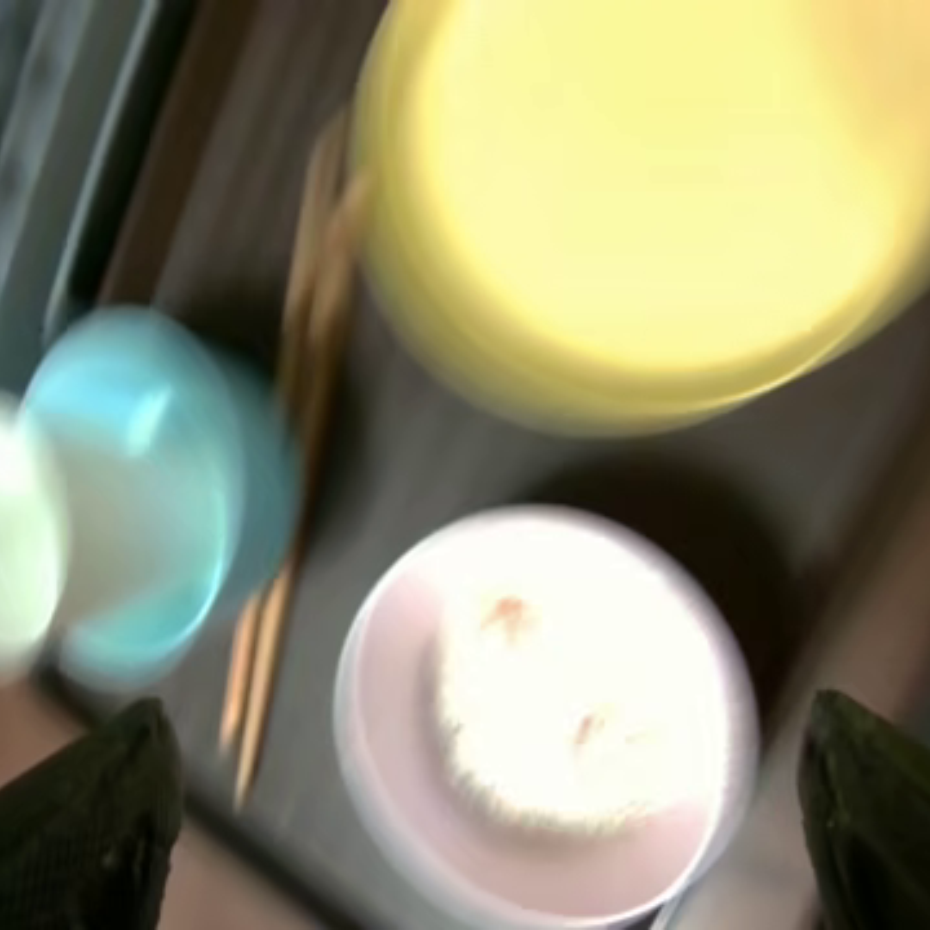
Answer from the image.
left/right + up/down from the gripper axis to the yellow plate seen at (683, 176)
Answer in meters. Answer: 0.065 meters right, then 0.043 meters up.
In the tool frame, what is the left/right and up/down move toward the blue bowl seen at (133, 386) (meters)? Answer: 0.124 meters left, then 0.029 meters down.
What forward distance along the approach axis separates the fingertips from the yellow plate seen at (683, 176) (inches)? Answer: 8.1 inches.
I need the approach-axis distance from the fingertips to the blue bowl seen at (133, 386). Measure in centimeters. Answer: 21.3 centimeters.
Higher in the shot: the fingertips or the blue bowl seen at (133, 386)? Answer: The blue bowl seen at (133, 386).
